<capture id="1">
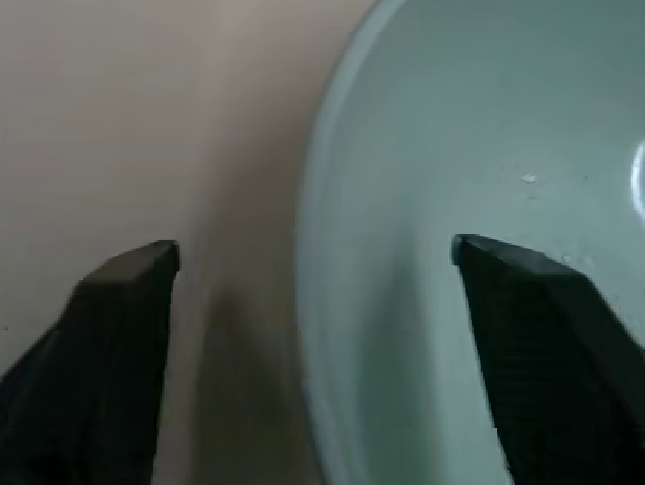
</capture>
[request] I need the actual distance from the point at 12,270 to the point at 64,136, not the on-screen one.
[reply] That's roughly 2.9 cm.
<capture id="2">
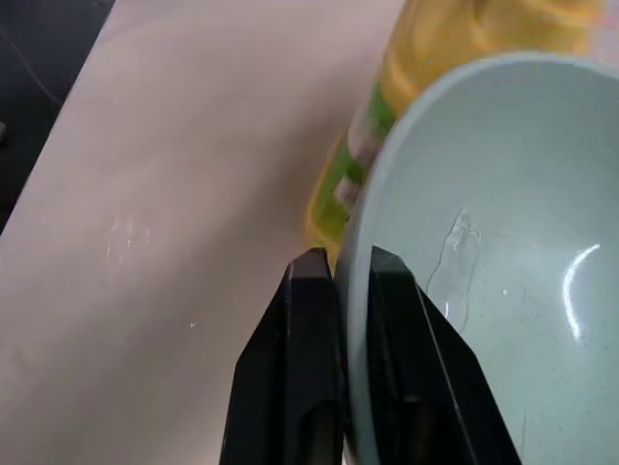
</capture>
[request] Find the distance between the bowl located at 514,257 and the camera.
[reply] 13.5 cm, roughly.
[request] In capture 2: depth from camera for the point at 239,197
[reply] I'd estimate 25.6 cm.
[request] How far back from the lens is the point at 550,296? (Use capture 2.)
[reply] About 13.6 cm from the camera.
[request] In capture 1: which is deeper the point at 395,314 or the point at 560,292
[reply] That would be the point at 395,314.
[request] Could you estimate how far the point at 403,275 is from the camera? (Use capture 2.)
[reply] The depth is 7.4 cm.
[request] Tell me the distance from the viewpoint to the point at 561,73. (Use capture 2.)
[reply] 10.4 cm.
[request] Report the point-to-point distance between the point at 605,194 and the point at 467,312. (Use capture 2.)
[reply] Estimated: 5.9 cm.
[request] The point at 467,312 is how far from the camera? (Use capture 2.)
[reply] About 13.0 cm.
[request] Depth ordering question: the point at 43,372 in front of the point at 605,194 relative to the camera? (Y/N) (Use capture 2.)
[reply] N
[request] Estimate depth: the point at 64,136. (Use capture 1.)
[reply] Maybe 11.9 cm.
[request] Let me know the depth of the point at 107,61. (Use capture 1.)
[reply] The camera is 12.6 cm from the point at 107,61.
